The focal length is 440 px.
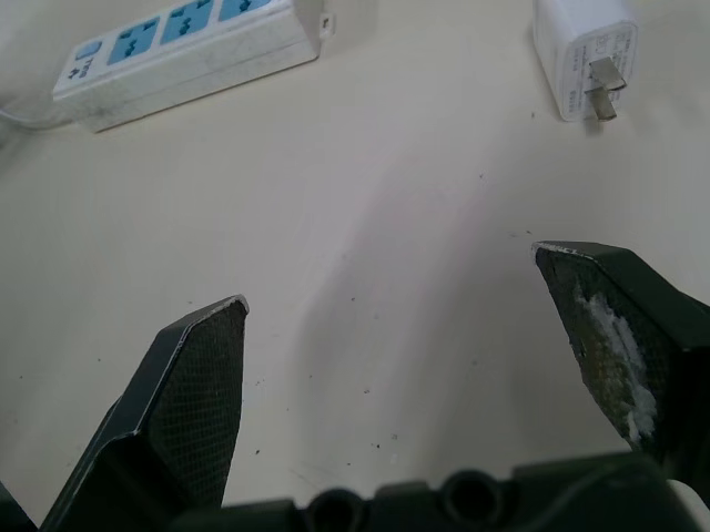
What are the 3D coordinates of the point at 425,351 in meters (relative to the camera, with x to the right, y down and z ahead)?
(0.024, 0.027, 0.136)

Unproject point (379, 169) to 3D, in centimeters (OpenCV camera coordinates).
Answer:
(1.2, -3.9, 17.5)

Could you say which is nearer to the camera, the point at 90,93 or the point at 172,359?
the point at 172,359

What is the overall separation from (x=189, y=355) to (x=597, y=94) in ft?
0.490

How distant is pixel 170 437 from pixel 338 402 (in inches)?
3.23

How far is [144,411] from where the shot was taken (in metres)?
0.061

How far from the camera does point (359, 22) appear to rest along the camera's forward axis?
8.90 inches

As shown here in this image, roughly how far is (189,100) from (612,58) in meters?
0.211

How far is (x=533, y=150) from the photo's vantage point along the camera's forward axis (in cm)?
15.5

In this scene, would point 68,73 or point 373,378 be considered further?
point 68,73

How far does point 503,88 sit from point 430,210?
60 millimetres

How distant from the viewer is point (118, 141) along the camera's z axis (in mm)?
264

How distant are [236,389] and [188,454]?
0.024 m

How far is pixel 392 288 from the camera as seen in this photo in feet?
0.495

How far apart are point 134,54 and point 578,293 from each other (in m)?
0.254

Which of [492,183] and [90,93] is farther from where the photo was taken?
[90,93]

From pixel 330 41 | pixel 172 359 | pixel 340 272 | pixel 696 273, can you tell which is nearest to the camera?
pixel 172 359

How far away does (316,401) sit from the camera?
0.143 meters

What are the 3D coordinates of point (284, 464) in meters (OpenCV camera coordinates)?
(-0.020, 0.063, 0.138)

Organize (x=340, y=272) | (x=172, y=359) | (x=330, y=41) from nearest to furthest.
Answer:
(x=172, y=359)
(x=340, y=272)
(x=330, y=41)

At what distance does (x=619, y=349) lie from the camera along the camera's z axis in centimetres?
7.0

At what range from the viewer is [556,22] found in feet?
0.460

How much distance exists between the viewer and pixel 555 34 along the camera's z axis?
0.141m
